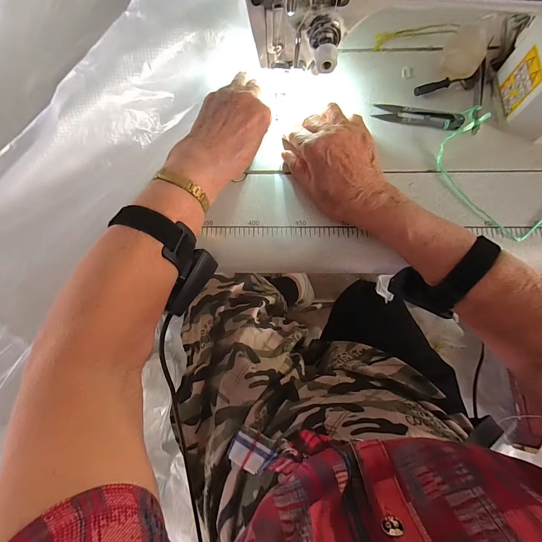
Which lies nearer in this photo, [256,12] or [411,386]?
[256,12]

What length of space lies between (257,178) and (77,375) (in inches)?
9.89

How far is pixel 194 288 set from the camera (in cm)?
28.7

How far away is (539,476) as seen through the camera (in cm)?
22.6

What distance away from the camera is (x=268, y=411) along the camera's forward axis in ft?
1.313

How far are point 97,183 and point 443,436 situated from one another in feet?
1.503

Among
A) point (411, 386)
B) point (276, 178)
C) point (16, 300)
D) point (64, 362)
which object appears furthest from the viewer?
point (411, 386)

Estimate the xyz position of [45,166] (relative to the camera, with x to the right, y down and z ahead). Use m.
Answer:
(-0.192, -0.089, 0.253)

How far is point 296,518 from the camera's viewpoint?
0.707 ft

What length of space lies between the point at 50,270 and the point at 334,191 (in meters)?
0.266

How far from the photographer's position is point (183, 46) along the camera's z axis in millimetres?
271

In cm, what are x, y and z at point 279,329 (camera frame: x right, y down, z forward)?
(1.6, 10.4, 52.9)

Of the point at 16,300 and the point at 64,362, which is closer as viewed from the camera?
the point at 64,362

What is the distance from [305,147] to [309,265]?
12.0 centimetres

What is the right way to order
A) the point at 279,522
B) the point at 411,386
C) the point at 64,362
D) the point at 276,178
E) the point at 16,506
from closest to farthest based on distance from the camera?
the point at 16,506
the point at 64,362
the point at 279,522
the point at 276,178
the point at 411,386

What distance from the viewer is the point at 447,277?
266 mm

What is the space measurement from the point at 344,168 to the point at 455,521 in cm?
28.0

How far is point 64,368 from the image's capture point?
17.0cm

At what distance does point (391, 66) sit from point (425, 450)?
0.419 m

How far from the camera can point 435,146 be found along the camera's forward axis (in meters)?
0.336

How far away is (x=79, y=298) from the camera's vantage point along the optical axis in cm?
19.2

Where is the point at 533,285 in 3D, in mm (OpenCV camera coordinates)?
(211, 11, 239)

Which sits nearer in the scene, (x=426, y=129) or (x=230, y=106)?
(x=230, y=106)
